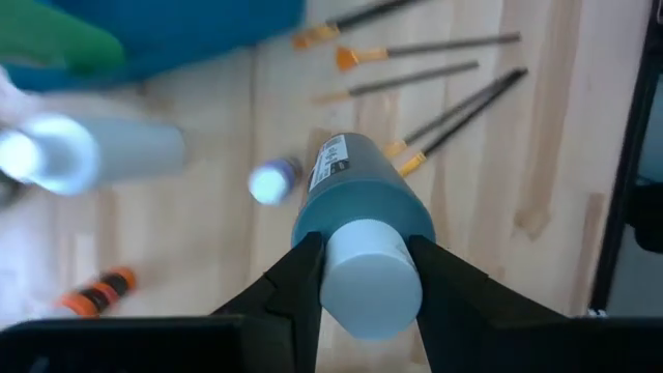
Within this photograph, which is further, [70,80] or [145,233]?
[145,233]

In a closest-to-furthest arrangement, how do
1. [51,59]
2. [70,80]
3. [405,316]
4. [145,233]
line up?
[405,316], [51,59], [70,80], [145,233]

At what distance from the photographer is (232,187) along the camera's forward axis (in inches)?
13.64

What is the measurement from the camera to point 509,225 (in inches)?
13.75

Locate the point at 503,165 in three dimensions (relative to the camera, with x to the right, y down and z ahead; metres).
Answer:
(0.173, -0.025, 0.340)

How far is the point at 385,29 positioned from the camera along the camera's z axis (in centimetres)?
32.2

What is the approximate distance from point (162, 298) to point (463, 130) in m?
0.367

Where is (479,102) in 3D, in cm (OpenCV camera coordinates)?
(14.3, -8.7, 33.0)

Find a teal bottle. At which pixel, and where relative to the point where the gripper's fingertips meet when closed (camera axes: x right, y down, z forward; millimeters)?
(356, 211), offset (-3, -12, -5)

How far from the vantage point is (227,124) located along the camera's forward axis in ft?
1.106

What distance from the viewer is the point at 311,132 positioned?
337mm

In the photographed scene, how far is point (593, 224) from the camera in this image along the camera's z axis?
348mm

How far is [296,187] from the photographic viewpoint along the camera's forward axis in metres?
0.345

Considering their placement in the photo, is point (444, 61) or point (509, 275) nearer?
point (444, 61)

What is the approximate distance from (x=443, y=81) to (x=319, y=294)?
0.298 m

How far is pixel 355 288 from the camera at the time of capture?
0.278ft

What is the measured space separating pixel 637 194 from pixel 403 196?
0.724 m

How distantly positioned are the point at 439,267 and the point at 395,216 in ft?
0.090
